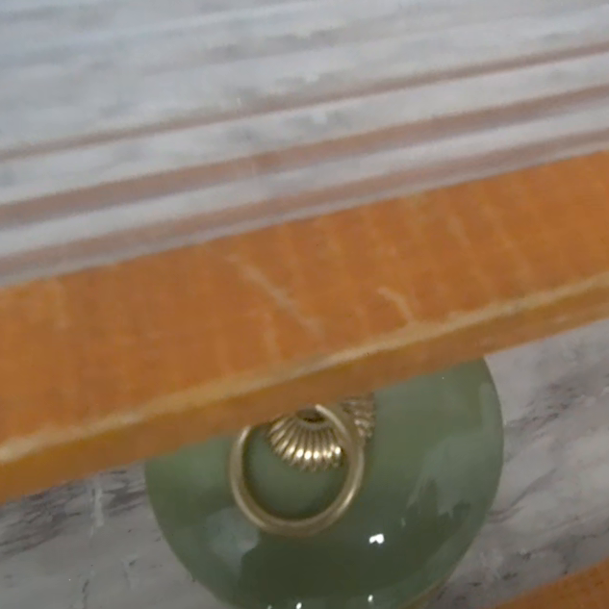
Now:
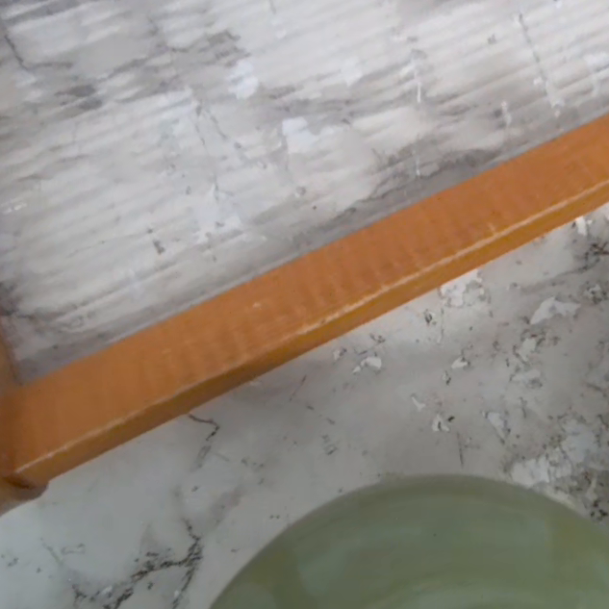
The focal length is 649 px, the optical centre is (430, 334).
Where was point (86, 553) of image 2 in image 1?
out of view
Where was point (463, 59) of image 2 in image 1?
out of view
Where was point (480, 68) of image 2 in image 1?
out of view
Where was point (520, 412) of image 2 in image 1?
out of view
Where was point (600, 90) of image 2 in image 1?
out of view
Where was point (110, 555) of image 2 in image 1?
out of view
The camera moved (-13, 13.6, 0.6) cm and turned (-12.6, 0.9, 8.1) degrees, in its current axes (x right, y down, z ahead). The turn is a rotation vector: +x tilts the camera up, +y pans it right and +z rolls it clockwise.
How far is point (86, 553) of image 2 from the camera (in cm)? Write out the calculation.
Match in image 1: out of view, so can't triangulate
Depth by eye ≈ 15.6 cm
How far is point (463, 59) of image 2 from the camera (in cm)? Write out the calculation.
Match in image 1: out of view, so can't triangulate
Depth by eye ≈ 19.7 cm
